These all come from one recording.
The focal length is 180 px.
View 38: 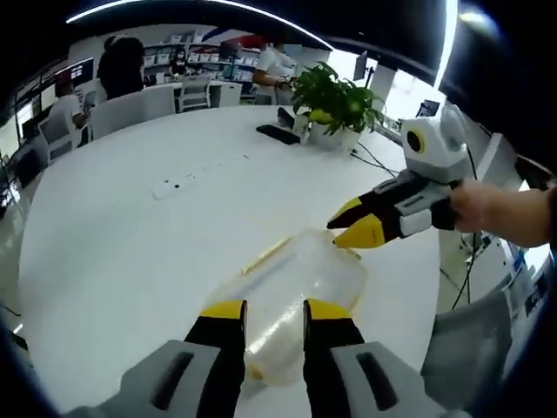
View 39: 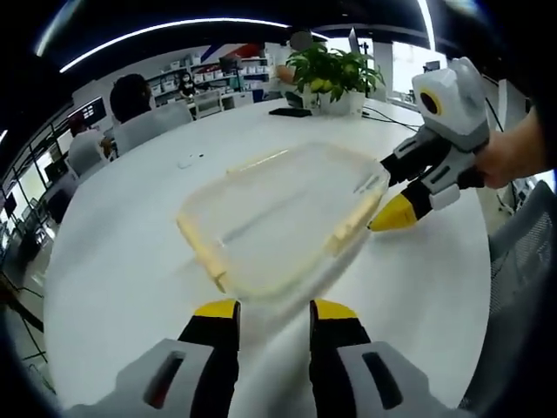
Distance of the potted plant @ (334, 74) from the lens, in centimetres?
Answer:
It's roughly 49.5 cm from the lens.
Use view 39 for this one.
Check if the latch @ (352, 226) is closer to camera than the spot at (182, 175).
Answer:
Yes
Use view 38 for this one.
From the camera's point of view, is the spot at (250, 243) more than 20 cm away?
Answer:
Yes
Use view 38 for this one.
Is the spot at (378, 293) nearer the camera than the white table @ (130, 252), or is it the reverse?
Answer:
The white table @ (130, 252) is closer.
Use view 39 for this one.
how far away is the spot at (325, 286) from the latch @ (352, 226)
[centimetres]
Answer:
Straight line: 5.6 cm.
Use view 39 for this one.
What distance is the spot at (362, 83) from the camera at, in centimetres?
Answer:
Around 51.1 cm.
